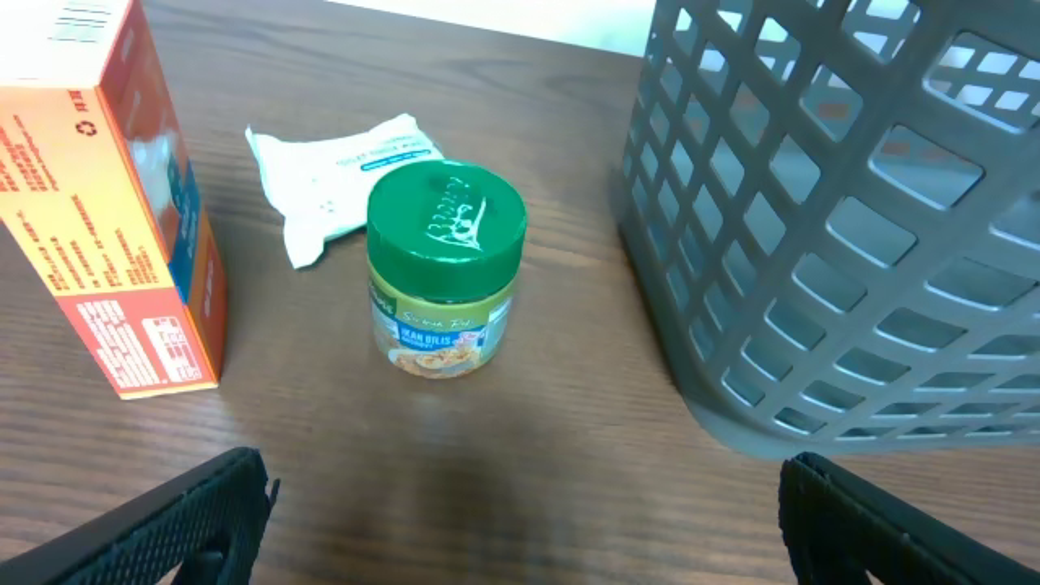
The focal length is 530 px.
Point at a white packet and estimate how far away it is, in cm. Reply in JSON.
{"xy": [333, 163], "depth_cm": 29.5}
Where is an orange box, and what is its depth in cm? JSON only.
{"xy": [114, 229], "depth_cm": 16.5}
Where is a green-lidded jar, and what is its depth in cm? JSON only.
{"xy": [442, 268], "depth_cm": 19.9}
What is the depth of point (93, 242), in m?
0.166
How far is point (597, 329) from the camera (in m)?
0.296
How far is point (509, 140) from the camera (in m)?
0.413
